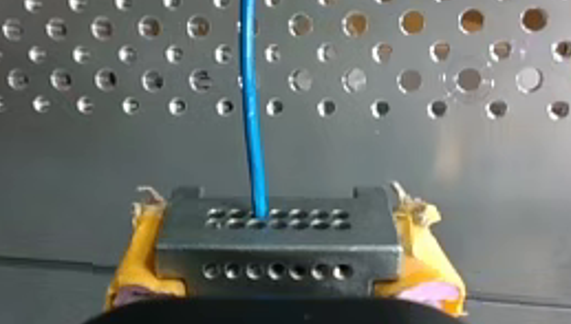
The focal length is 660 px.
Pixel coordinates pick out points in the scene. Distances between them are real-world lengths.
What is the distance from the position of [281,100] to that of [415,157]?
2.15 inches

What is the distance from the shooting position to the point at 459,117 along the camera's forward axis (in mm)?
238

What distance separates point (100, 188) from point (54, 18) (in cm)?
7.1

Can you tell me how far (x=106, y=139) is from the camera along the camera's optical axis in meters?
0.271

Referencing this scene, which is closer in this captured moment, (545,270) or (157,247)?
(157,247)

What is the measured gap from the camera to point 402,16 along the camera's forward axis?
0.777 ft

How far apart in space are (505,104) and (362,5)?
6.2cm

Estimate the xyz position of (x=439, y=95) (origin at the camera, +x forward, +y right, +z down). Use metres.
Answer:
(0.238, 0.055, -0.024)

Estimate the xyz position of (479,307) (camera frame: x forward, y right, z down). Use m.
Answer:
(0.247, 0.073, 0.055)

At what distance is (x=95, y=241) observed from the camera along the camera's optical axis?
11.00 inches

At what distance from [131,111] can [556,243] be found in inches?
6.68

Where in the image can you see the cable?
(250, 60)

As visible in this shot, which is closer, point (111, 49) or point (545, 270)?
point (545, 270)

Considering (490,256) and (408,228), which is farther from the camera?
(490,256)

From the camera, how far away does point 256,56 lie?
251 mm

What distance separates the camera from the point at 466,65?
235mm

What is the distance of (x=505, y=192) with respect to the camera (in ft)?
0.782

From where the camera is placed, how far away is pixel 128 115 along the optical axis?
0.267 metres

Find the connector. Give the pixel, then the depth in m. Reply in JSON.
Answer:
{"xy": [274, 241], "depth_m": 0.116}
